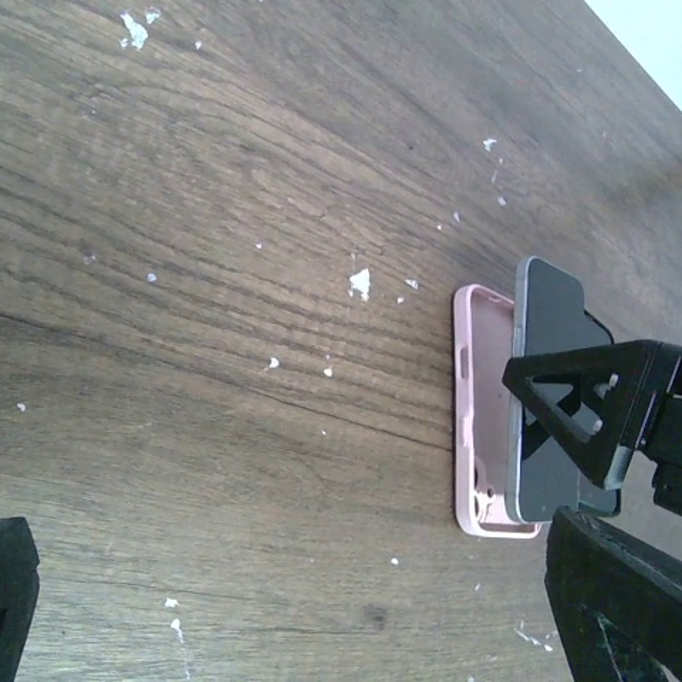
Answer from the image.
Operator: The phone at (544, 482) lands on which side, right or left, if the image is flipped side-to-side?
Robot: left
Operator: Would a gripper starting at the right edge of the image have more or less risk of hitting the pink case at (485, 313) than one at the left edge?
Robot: more
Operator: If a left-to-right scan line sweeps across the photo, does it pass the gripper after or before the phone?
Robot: before
